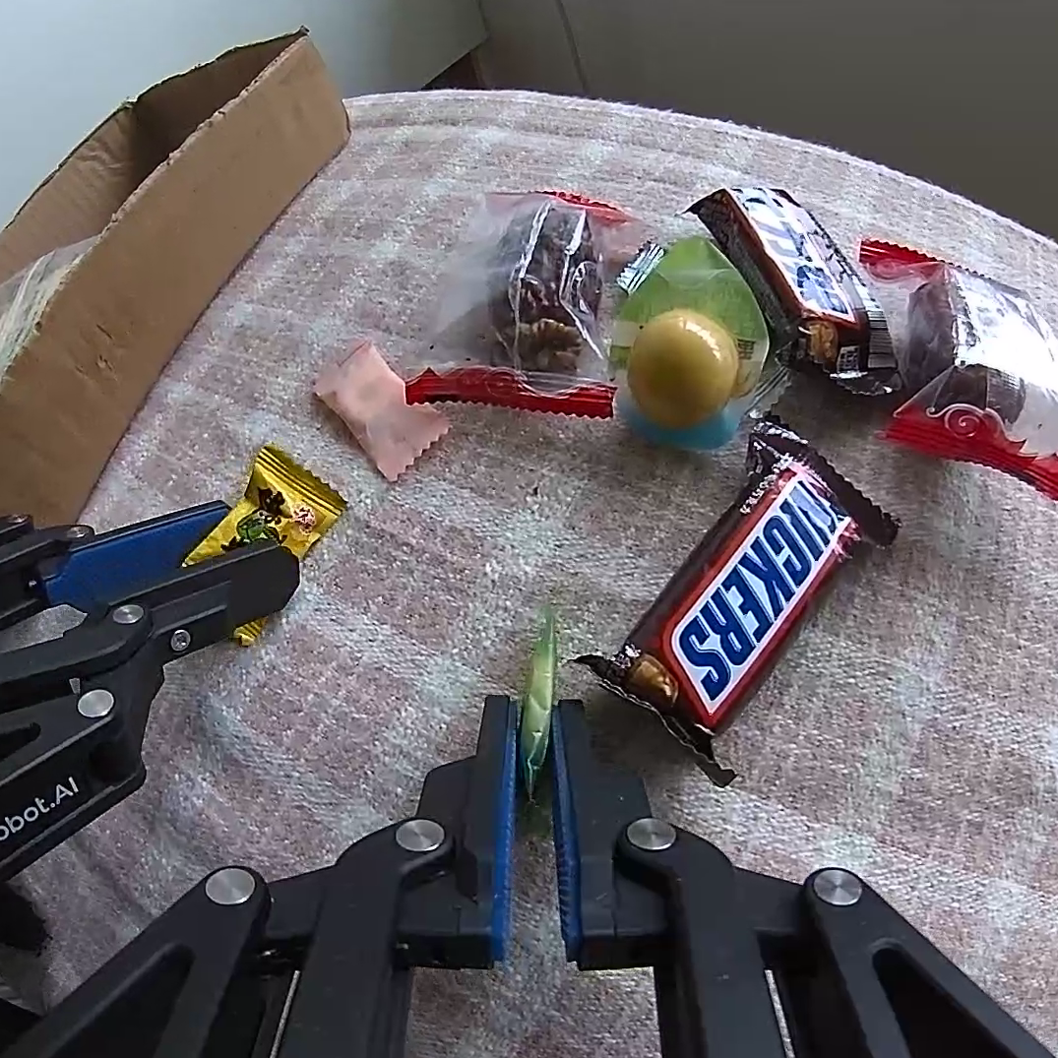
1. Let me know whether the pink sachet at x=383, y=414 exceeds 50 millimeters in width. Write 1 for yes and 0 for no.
0
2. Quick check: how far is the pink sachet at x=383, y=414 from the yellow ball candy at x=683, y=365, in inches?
Roughly 3.1 inches.
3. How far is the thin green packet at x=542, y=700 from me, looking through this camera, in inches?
Roughly 4.6 inches.
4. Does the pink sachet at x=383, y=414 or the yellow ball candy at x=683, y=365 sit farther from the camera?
The pink sachet.
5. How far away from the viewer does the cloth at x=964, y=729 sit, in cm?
Roughly 10.6 centimeters.
